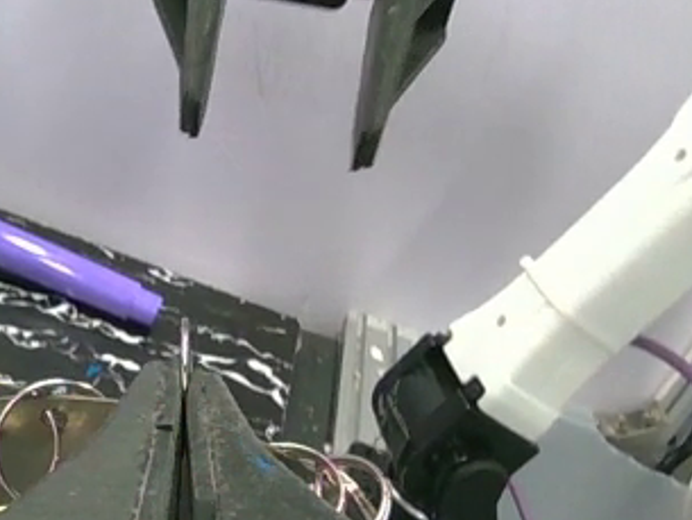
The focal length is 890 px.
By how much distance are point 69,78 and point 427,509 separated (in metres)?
0.456

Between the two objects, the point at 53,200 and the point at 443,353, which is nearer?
the point at 443,353

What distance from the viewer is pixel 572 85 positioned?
72.6 centimetres

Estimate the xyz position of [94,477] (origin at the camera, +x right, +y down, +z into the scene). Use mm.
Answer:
(-27, 23, 91)

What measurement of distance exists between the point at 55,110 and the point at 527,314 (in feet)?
1.475

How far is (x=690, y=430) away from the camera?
820 mm

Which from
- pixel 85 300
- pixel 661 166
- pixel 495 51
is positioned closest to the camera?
pixel 661 166

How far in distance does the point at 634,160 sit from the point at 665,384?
8.56 inches

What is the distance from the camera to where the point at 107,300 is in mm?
670

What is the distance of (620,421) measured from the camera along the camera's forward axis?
84.4 cm

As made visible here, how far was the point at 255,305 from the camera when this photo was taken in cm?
78.4

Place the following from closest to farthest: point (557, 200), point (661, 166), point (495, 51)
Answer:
point (661, 166) < point (495, 51) < point (557, 200)

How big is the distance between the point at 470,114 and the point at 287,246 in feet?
0.617

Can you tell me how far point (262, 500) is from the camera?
0.087 metres

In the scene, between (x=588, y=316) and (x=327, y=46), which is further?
(x=327, y=46)

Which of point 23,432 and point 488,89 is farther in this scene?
point 488,89

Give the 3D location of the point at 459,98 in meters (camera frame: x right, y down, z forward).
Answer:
(0.087, -0.127, 0.732)

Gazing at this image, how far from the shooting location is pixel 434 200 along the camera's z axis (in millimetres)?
773

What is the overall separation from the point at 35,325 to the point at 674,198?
42.9 cm

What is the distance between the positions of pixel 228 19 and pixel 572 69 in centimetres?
26.8

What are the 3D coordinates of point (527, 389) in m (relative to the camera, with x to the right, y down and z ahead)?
(0.093, 0.068, 0.487)

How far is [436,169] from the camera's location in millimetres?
760

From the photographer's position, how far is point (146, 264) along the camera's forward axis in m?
0.776
